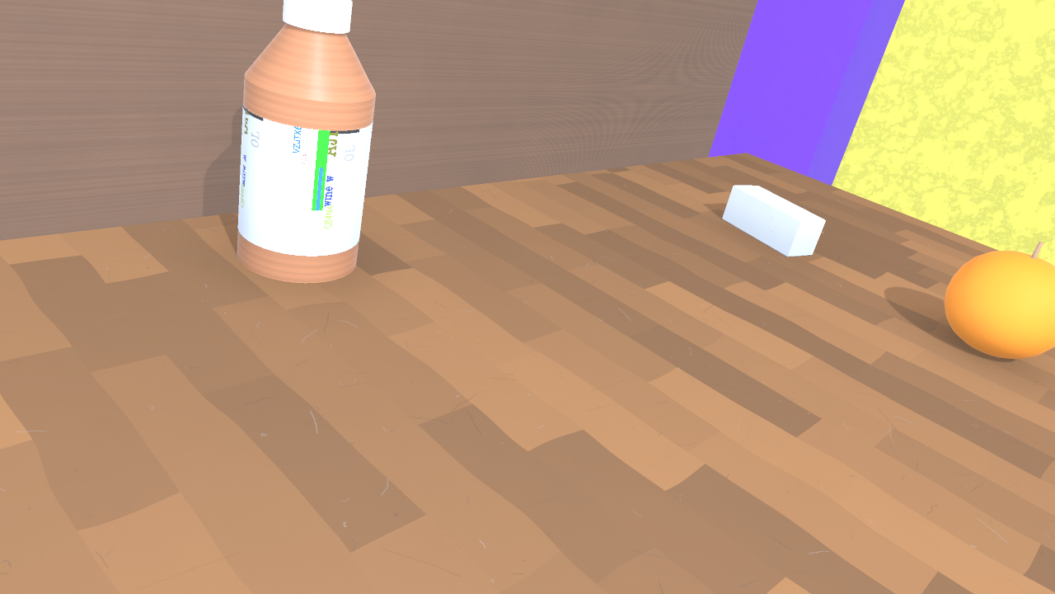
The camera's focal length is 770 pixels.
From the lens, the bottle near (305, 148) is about 13.7 inches away.
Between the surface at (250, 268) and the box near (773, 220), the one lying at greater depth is the box near (773, 220).
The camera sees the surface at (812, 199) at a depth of 28.9 inches.
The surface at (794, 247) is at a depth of 22.2 inches.
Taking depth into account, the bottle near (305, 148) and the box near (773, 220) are 14.3 inches apart.
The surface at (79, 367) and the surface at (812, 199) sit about 25.2 inches from each other.
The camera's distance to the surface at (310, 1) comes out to 13.2 inches.
